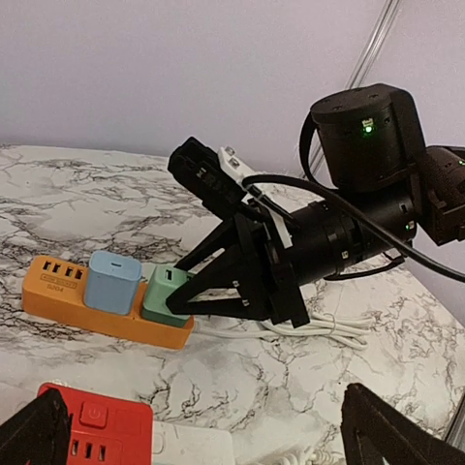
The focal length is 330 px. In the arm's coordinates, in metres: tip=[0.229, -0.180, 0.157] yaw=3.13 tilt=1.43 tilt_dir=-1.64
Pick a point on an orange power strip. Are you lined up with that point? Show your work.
Orange power strip: at (54, 283)
Spot straight below the gripper: below the image
Offset right in the image ≈ -0.091 m
Offset up in the image ≈ 0.152 m
Image right, in the arm's axes = (cos(yaw), sin(yaw)) = (cos(3.13), sin(3.13)) = (-1.000, 0.012)
Image up, in the arm's axes = (-sin(yaw), cos(yaw)) = (-0.012, -1.000)
Move = offset right × image right + offset up × image up = -0.091 × (-1.000, 0.012) + 0.152 × (-0.012, -1.000) = (0.089, -0.153) m
Goal = tip + move = (0.229, -0.180) + (0.089, -0.153) = (0.318, -0.333) m
Length of the move = √(0.089² + (-0.153)²) = 0.177 m
Lined up (within 0.02 m)? 0.177 ≥ 0.02, so no
